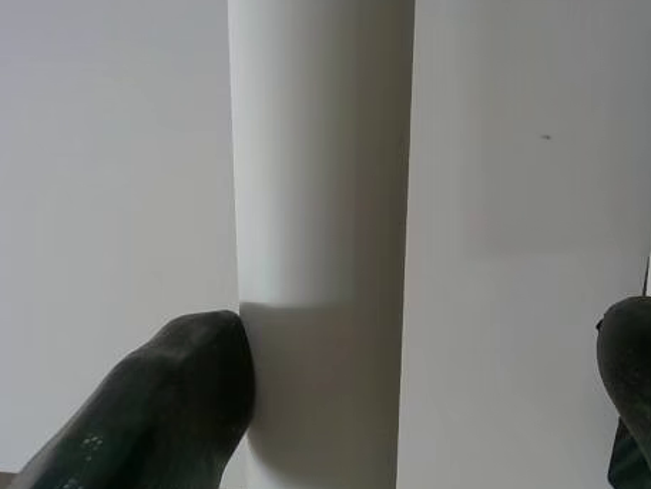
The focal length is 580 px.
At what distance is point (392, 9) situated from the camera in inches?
3.34

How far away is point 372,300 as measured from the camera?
3.67 inches

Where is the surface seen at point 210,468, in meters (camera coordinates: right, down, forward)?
(-0.015, 0.030, 0.079)

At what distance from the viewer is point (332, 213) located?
0.088 meters

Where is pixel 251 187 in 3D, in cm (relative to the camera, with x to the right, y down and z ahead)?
(-1.1, -0.9, 9.3)

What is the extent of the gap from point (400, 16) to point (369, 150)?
0.78 inches

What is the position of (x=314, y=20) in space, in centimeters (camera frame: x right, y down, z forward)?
(-0.1, -3.1, 8.4)

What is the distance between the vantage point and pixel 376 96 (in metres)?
0.087

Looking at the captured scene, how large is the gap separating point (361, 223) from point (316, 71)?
0.074 feet

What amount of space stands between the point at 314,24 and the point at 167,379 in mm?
51

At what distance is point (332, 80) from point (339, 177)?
0.014 meters

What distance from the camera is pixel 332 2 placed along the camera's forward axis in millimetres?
83

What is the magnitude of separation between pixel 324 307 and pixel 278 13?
0.043 m

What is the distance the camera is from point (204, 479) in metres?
0.076

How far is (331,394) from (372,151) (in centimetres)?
3.8

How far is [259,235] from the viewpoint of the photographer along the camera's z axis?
9.2cm

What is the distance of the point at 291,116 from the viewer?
3.42 inches

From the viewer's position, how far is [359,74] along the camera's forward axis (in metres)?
0.085
